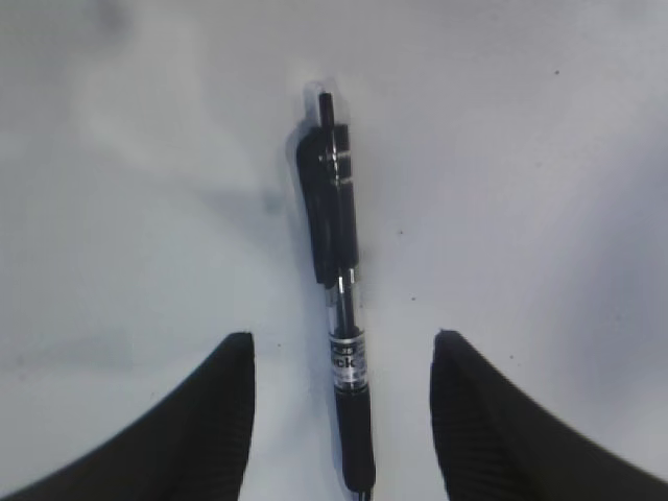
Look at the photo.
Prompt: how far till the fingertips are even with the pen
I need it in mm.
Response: 44 mm

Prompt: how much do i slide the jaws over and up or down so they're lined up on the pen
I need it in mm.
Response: Left 6 mm; up 42 mm

